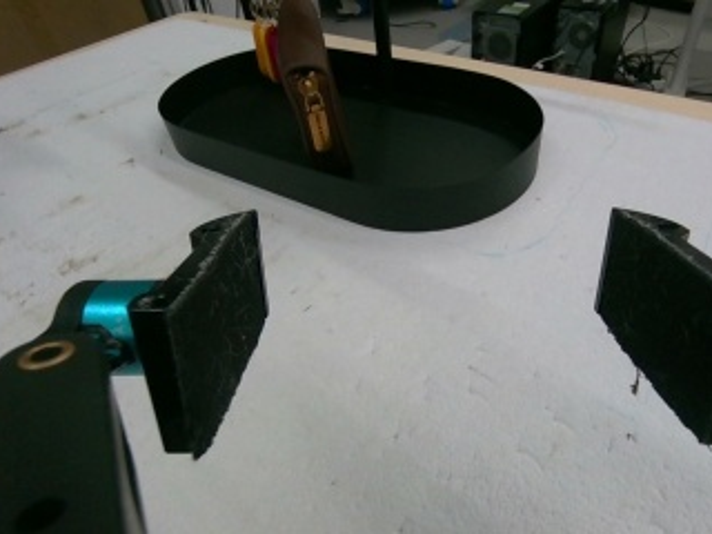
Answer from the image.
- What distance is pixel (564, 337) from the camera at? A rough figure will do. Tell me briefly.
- The z-distance from the camera to pixel (564, 337) is 20cm.
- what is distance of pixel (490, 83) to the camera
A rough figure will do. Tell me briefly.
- The camera is separated from pixel (490, 83) by 33cm.
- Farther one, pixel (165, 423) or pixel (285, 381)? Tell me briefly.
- Comparing pixel (165, 423) with pixel (285, 381), the object at greater depth is pixel (285, 381).
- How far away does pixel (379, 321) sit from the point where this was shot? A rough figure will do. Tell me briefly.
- Along the camera's viewing axis, pixel (379, 321) is 23cm out.
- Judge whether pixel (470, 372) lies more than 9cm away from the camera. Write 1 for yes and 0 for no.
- 1
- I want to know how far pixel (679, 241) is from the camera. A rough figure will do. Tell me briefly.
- Along the camera's viewing axis, pixel (679, 241) is 9cm out.
